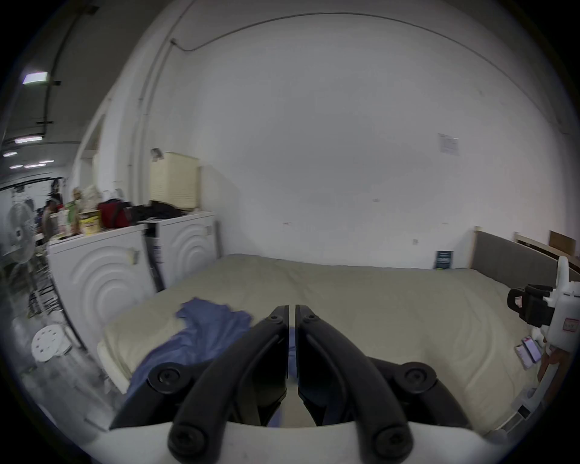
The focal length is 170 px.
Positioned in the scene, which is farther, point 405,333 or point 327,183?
point 327,183

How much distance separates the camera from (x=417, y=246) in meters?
1.03

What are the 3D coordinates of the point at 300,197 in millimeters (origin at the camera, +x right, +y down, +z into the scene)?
(75, -269, 1287)

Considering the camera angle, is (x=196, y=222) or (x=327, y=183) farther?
(x=327, y=183)

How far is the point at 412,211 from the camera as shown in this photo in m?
1.01

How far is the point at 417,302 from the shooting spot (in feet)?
1.95

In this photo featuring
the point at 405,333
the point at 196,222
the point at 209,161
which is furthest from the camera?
the point at 209,161

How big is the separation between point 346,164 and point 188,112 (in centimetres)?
189.1

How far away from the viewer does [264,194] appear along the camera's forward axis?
4.563 feet

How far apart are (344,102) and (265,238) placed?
1290 mm

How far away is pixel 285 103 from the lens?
3.845ft

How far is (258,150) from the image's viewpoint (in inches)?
52.47

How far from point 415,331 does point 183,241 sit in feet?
3.99

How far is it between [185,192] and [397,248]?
1.70m

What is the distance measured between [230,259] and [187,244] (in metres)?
0.35

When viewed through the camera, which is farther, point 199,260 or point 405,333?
point 199,260

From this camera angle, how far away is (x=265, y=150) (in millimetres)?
1311

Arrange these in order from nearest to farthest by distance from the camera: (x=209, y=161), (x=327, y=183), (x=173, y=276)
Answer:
1. (x=173, y=276)
2. (x=327, y=183)
3. (x=209, y=161)

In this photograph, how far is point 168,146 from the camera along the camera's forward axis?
1.66 m

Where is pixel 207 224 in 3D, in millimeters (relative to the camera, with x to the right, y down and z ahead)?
(-568, -58, 1089)

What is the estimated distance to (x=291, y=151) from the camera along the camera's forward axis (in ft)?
4.07

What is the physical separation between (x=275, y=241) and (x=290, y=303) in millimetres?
790

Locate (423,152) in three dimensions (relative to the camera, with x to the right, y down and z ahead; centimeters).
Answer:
(95.1, -57.7, 89.7)
